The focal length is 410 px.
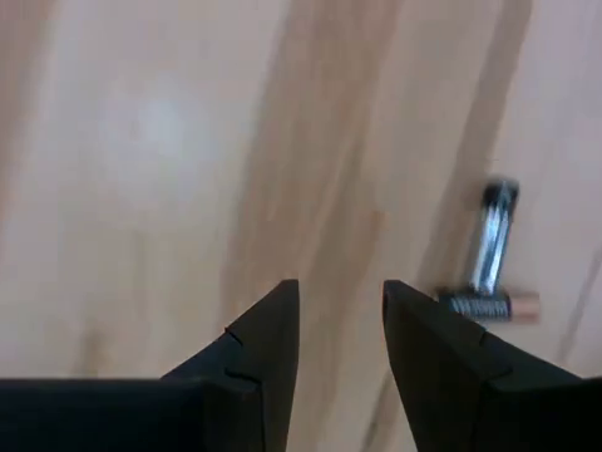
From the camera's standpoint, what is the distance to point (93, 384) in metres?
0.036

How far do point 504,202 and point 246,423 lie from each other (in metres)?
0.162

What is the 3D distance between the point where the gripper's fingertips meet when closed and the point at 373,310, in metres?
0.085

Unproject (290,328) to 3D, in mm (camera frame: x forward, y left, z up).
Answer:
(85, 2, -21)

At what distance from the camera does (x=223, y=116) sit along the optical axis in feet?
0.567

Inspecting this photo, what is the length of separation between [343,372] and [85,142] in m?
0.152

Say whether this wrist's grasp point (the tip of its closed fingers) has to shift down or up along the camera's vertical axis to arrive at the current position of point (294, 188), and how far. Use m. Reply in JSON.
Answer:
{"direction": "up", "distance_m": 0.037}

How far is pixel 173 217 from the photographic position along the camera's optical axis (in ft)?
0.575

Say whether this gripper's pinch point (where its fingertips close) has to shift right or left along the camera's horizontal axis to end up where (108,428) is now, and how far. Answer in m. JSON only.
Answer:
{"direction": "left", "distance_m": 0.028}

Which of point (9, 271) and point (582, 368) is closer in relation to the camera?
point (9, 271)

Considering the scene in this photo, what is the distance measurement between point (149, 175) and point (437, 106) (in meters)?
0.129

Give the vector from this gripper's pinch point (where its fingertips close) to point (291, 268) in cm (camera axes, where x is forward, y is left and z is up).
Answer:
(7.4, 1.5, 0.2)

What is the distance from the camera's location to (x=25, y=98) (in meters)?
0.164

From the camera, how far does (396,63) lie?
0.178 meters

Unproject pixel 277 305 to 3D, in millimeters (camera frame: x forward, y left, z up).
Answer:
(86, 5, -17)

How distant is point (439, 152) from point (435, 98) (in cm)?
2.4

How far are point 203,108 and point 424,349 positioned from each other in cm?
13.7

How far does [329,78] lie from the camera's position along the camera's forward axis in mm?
176

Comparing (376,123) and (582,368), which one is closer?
(376,123)

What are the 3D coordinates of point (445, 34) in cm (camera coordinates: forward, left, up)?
(17.9, -6.4, 8.4)

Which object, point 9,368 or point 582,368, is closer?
point 9,368

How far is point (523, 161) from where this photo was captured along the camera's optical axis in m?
0.188

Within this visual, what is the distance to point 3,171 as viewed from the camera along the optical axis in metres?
0.166

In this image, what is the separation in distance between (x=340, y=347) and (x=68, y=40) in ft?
0.573

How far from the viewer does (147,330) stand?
0.179 m
